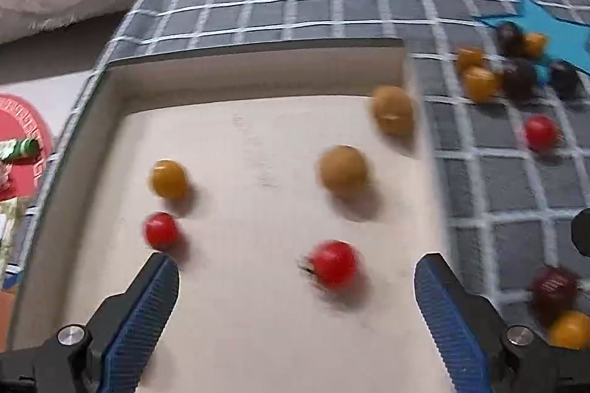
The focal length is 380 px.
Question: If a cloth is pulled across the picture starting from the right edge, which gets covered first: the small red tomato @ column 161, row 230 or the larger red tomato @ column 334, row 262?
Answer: the larger red tomato

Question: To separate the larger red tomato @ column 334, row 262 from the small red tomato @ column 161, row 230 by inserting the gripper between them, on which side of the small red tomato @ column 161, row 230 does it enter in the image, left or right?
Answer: right

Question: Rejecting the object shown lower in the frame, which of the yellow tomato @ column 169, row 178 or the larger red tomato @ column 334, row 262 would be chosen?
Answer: the yellow tomato

